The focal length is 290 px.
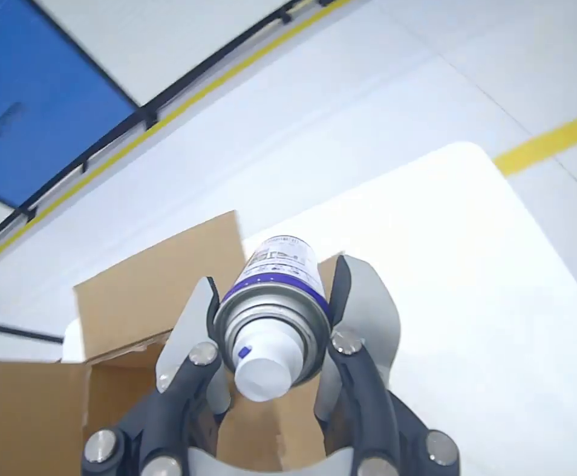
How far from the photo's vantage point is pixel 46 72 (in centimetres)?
174.9

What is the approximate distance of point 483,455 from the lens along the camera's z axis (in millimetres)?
311

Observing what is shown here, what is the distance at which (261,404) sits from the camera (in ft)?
1.383

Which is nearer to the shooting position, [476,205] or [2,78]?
[476,205]

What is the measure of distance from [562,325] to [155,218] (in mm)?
1693

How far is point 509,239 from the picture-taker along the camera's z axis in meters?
0.402

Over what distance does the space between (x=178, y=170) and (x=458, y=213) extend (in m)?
1.634

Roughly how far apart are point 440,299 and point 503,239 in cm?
12.3

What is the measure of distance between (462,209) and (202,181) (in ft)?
4.603

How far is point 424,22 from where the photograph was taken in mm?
1534

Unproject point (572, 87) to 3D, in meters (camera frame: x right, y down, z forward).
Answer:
(1.047, -0.561, 1.063)

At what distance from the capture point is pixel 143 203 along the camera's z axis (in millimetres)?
1732

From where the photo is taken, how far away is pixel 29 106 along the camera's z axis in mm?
1831

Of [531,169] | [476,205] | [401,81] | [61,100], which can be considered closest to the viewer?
[476,205]

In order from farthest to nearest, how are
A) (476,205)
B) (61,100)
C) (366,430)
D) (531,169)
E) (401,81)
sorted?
(61,100) > (401,81) > (531,169) > (476,205) > (366,430)

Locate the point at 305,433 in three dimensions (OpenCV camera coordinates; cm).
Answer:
(2.1, 27.4, 38.3)

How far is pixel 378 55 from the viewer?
1547 millimetres

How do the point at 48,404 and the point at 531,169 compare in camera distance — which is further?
the point at 531,169

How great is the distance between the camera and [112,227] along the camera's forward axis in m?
1.742

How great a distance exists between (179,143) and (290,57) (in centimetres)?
86.4

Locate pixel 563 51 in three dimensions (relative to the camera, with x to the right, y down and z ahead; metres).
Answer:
(1.098, -0.752, 1.147)

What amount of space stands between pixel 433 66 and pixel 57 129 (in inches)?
91.86

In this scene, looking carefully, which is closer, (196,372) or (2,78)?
(196,372)
